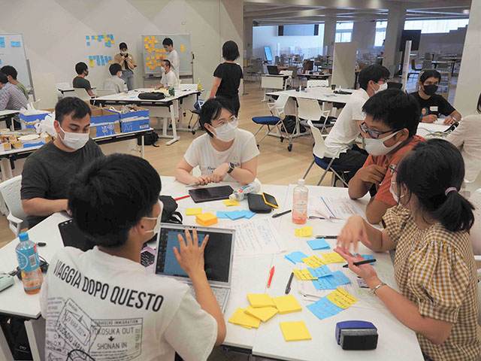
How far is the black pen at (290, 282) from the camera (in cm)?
143.5
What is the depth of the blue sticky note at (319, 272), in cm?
152.7
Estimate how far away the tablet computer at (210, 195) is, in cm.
231.2
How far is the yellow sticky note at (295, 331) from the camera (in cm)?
121.4
